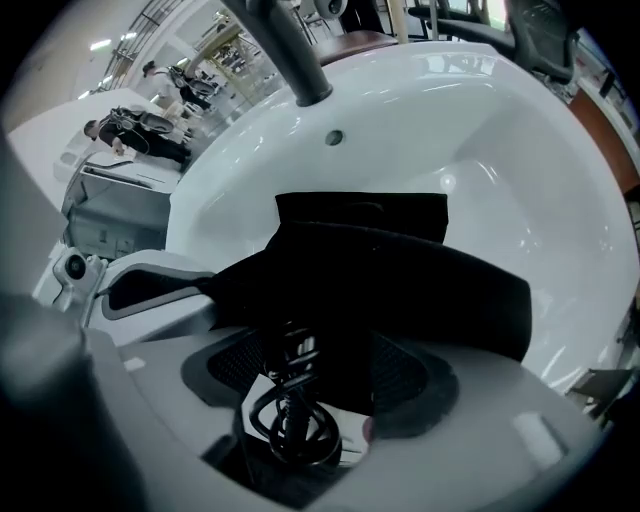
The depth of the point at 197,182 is 19.7 cm.
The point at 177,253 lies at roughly 21.2 cm from the camera.
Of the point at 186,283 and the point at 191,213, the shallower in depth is the point at 186,283.
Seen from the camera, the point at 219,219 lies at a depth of 20.2 cm.
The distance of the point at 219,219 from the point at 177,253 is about 11.3 cm.
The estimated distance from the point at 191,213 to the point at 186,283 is 18.8 cm.
